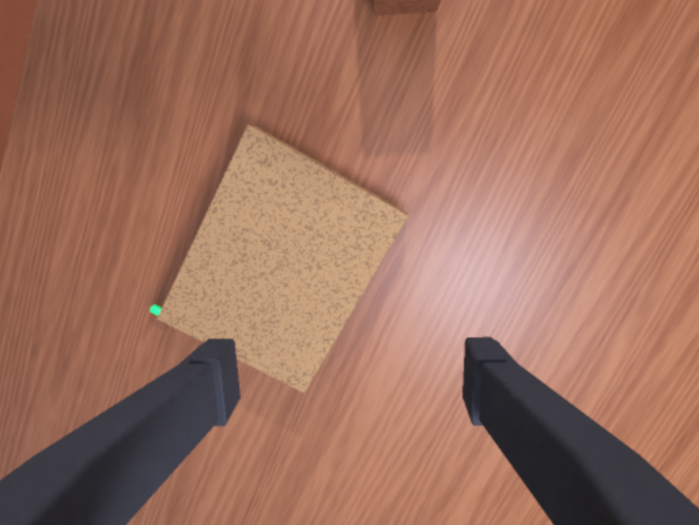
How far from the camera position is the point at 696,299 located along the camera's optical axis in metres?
0.344

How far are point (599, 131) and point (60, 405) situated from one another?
1.707ft

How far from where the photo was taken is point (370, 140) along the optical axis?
1.083 ft

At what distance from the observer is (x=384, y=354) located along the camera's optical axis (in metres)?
0.374

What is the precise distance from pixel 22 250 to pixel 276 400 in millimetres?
249

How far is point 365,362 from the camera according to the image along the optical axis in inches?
14.86

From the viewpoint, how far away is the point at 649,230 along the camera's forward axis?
0.333 m

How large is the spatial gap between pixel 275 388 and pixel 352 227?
0.169 metres

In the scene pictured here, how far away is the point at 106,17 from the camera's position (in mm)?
321

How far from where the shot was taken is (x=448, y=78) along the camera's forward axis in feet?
1.033

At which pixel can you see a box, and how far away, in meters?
(280,259), 0.333 meters

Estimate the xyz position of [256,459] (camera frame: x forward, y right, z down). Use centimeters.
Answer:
(40.9, -8.7, 18.5)

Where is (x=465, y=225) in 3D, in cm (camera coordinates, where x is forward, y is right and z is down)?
(34.1, 9.5, -3.1)

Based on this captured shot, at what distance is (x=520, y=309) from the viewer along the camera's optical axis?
0.356 metres

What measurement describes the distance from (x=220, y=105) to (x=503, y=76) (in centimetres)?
21.5
